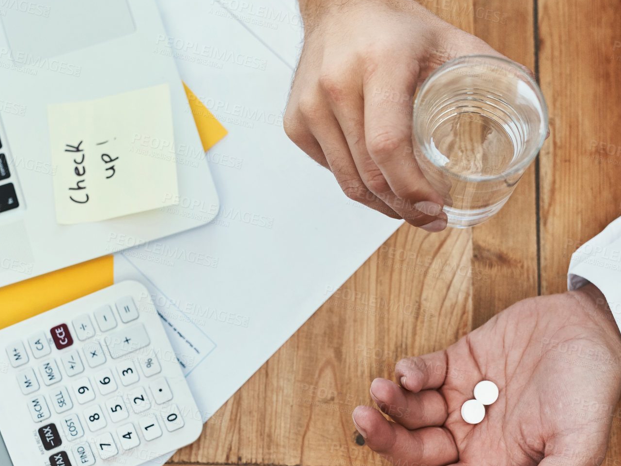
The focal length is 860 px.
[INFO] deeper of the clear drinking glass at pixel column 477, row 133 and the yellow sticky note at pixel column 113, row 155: yellow sticky note
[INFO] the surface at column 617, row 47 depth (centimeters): 57.4
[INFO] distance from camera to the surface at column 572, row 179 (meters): 0.568
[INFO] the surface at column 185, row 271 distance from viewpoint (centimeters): 55.8
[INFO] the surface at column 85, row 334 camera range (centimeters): 54.0
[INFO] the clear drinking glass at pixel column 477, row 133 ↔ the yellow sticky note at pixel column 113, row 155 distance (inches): 9.3
